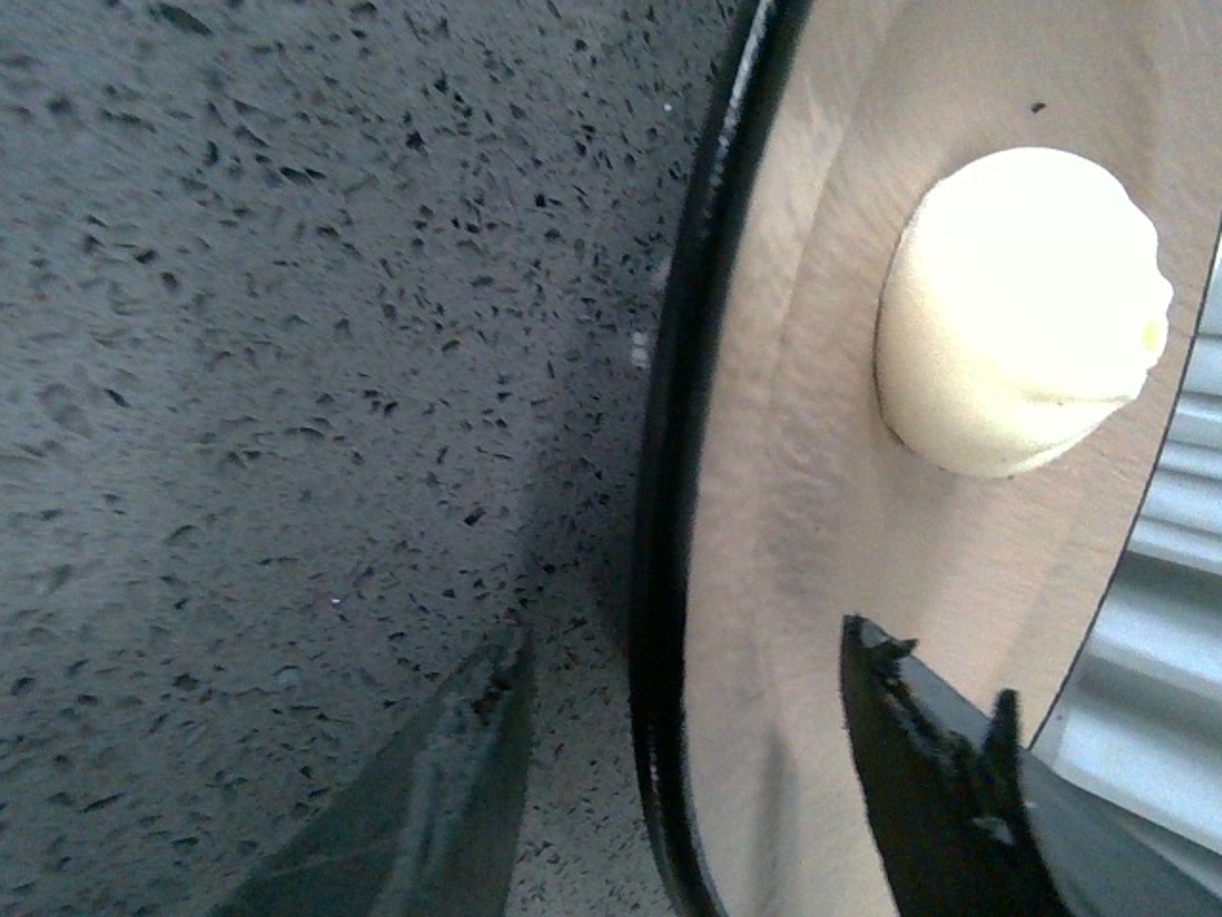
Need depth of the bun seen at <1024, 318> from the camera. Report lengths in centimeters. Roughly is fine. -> 12 centimeters
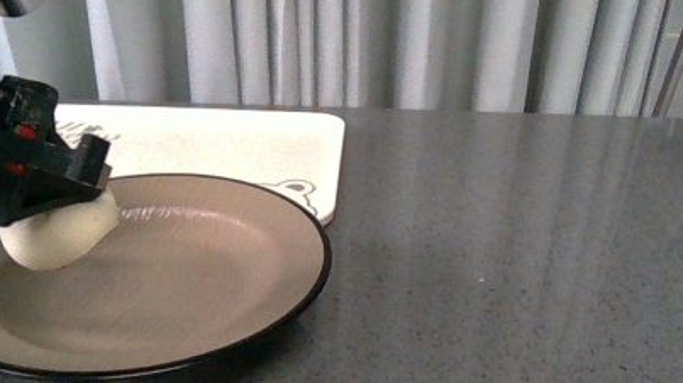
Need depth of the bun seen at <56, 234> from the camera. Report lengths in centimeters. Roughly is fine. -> 35 centimeters
